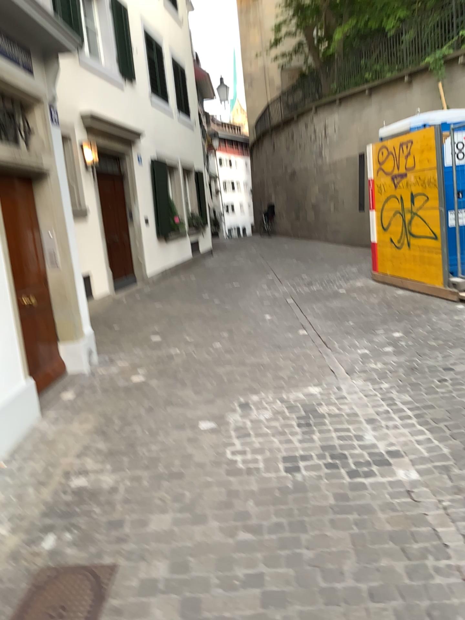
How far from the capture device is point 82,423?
145 inches

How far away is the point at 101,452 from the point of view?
3.23 m

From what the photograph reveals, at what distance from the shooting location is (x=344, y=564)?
2135 mm

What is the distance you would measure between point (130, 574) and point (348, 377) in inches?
99.3

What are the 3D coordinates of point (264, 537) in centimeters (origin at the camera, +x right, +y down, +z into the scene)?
(14, 103, 233)

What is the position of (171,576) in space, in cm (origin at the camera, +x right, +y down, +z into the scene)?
(-25, 110, 213)

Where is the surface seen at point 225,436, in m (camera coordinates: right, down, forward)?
(-0.05, 0.83, 3.36)

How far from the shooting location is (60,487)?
9.41 ft

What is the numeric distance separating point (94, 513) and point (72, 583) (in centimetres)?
47

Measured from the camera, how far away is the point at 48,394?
4234 mm

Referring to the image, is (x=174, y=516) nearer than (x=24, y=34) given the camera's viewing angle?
Yes

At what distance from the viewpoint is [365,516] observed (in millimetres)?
2432

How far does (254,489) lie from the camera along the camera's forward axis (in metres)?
2.71

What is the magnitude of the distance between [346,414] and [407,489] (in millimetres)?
958

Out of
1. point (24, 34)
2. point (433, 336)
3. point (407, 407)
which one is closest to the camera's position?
point (407, 407)

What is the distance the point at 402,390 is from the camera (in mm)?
3857

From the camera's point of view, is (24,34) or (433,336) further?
(433,336)

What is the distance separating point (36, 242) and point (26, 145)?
800mm

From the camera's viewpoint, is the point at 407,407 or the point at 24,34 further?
the point at 24,34

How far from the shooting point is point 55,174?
4.59 meters

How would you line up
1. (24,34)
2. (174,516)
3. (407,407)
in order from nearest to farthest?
(174,516) < (407,407) < (24,34)

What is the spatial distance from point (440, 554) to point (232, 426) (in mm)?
1610

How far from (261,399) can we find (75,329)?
206 centimetres
